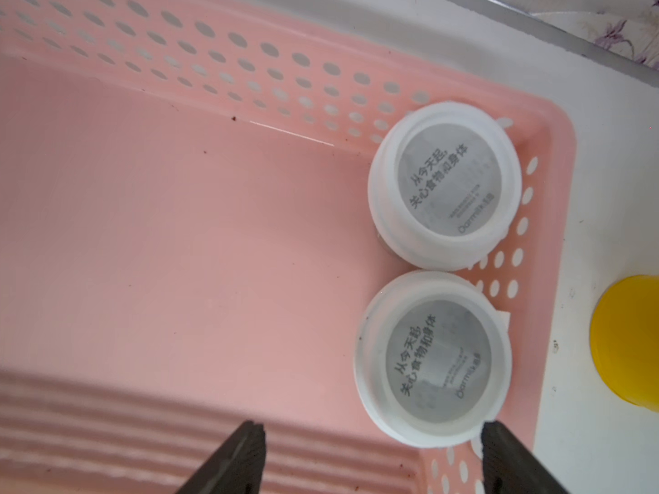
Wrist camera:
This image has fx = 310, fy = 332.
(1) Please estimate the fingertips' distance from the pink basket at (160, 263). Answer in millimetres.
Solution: 172 millimetres.
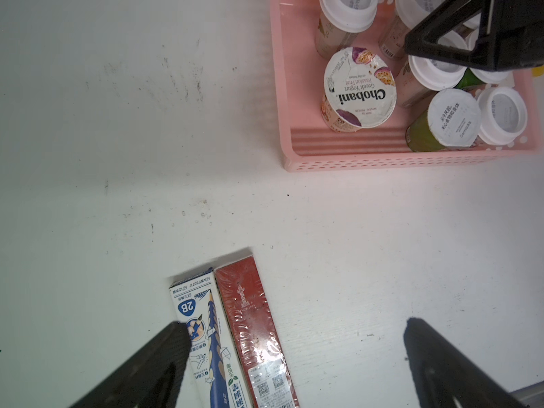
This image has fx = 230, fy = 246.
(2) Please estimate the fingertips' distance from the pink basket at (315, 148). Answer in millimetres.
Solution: 251 millimetres.
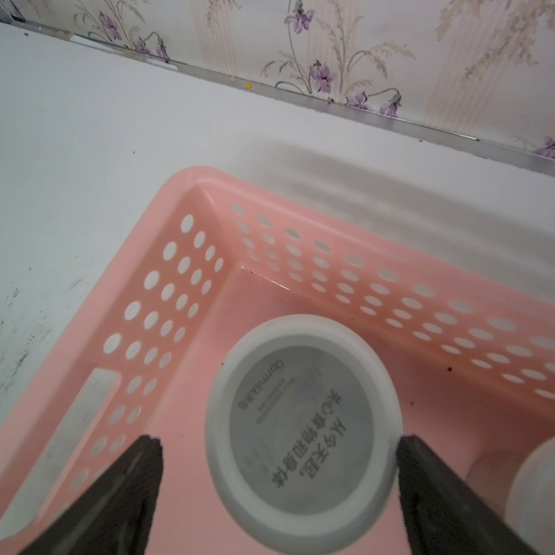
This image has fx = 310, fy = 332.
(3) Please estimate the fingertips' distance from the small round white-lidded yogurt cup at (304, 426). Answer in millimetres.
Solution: 16 millimetres.
